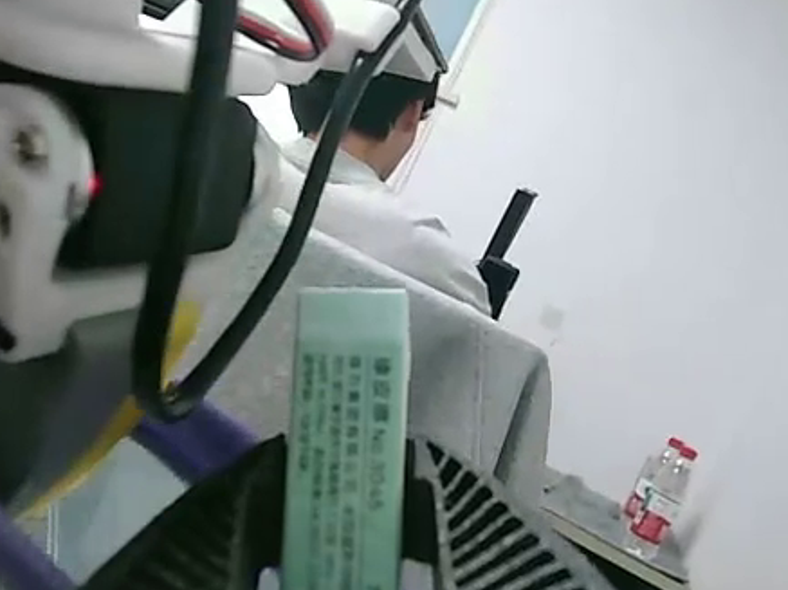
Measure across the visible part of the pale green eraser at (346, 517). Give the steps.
True size ≈ 1.7 cm
Endpoints: (285, 514), (400, 520)
Size in the image = √((400 - 285)² + (520 - 514)²) = 115 px
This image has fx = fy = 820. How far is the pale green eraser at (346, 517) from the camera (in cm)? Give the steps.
Distance from the camera = focal length × true size / size in the image = 820 × 1.7 / 115 = 12.1 cm
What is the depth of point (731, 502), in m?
1.845
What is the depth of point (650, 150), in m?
2.106
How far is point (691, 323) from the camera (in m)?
2.039
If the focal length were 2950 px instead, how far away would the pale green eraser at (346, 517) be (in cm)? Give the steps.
Distance from the camera = focal length × true size / size in the image = 2950 × 1.7 / 115 = 43.6 cm
